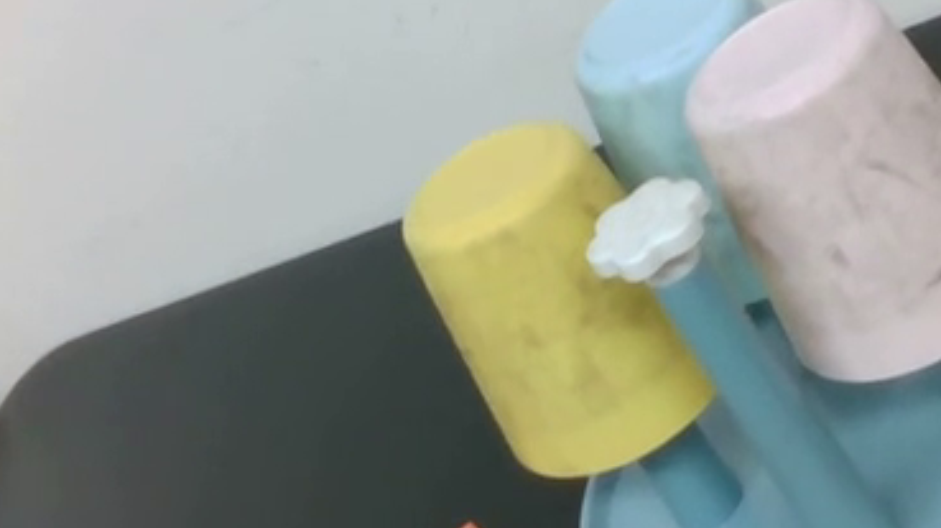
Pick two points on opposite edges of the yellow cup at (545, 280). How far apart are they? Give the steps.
Physical size ≈ 9.1 cm
Edge pixels: (477, 144), (635, 459)
Apparent size = √((635 − 477)² + (459 − 144)²) = 352 px
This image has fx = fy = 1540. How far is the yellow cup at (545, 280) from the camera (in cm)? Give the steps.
Depth = focal length × physical size ÷ apparent size = 1540 × 9.1 ÷ 352 = 39.8 cm
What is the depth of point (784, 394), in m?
0.372
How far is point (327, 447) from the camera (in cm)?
58.6
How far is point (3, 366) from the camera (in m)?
0.788
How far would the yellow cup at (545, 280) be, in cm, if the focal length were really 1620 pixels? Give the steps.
Depth = focal length × physical size ÷ apparent size = 1620 × 9.1 ÷ 352 = 41.9 cm
